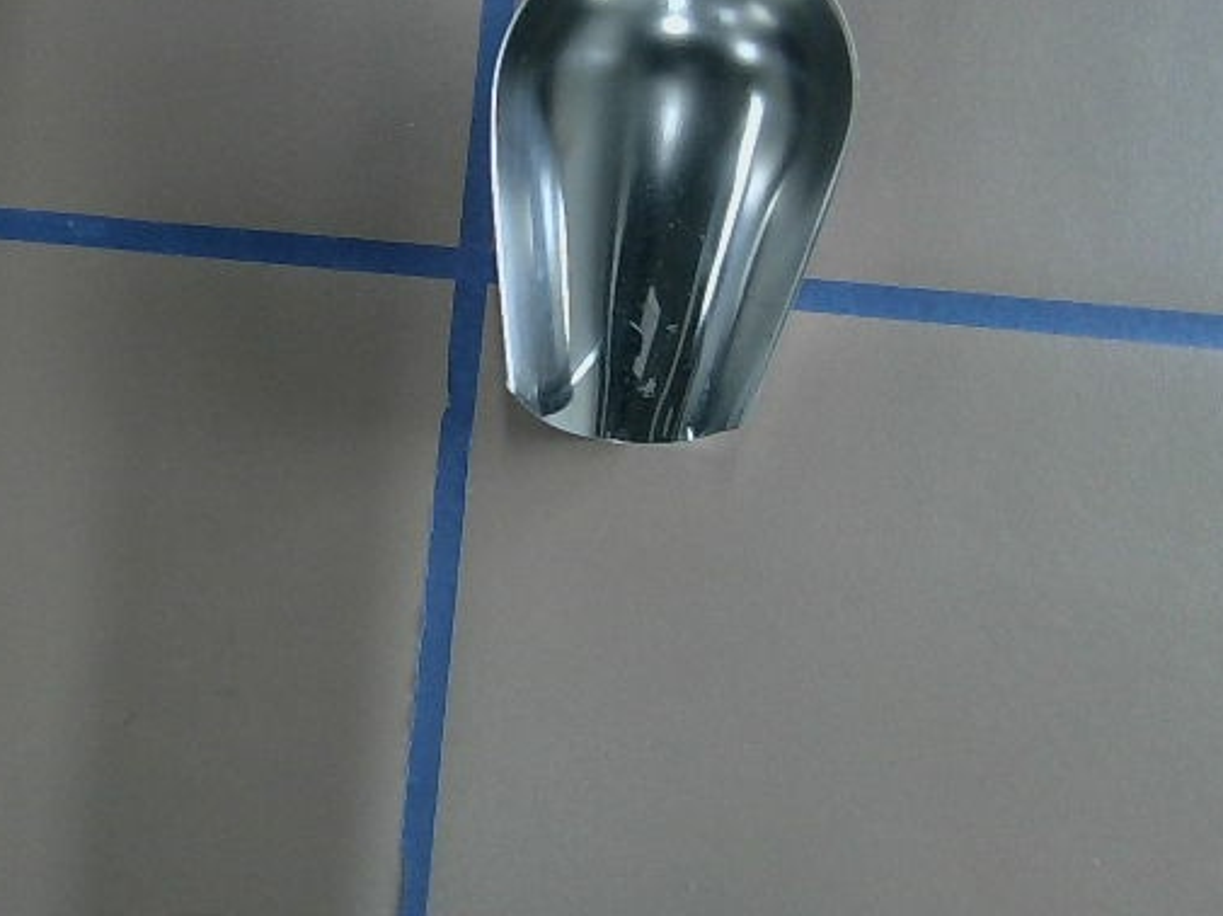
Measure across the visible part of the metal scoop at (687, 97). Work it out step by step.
True size ≈ 9.6 cm
Edge pixels: (496, 86), (851, 108)
Apparent size = √((851 − 496)² + (108 − 86)²) = 356 px
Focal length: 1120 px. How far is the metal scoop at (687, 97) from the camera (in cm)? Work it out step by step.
Distance = focal length × true size ÷ apparent size = 1120 × 9.6 ÷ 356 = 30.2 cm
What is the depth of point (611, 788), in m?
0.342
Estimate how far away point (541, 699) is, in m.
0.343
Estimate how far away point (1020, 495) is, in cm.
33.7
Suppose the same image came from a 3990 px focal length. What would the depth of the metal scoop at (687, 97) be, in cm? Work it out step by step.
Distance = focal length × true size ÷ apparent size = 3990 × 9.6 ÷ 356 = 107.6 cm
